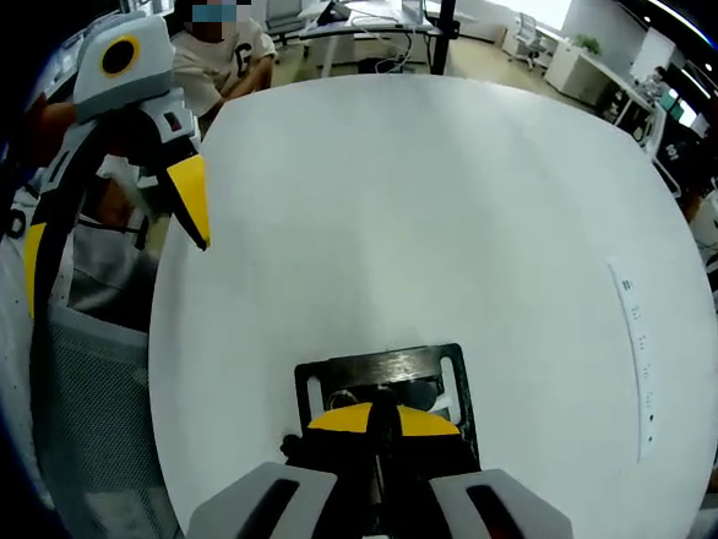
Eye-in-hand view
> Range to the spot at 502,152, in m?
0.297 m
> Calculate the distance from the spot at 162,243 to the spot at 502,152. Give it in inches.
18.7 in
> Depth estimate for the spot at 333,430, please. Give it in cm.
7.9 cm
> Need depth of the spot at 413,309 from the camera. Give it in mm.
215 mm
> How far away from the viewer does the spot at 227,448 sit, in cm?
16.8 cm
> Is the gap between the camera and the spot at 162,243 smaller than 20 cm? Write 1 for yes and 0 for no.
0
